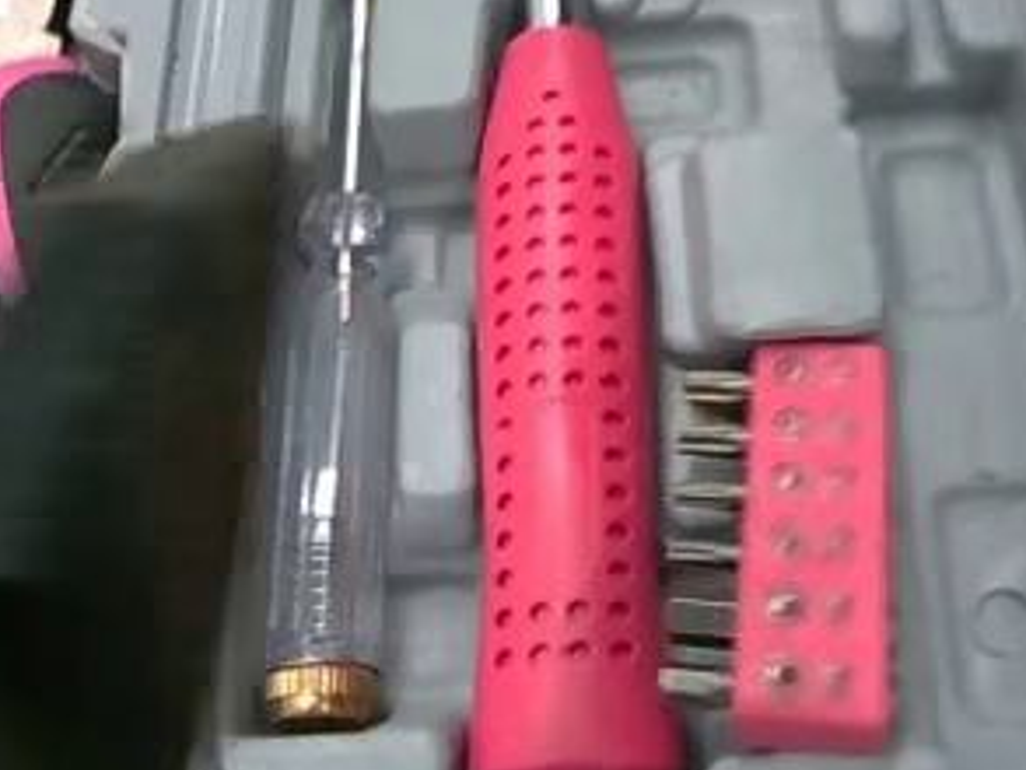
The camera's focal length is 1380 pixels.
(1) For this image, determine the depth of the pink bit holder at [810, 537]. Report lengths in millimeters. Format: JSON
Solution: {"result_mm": 152}
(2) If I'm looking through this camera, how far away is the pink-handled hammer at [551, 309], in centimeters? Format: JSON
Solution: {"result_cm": 17}
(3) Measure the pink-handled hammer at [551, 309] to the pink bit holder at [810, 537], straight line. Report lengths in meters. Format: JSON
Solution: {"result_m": 0.04}
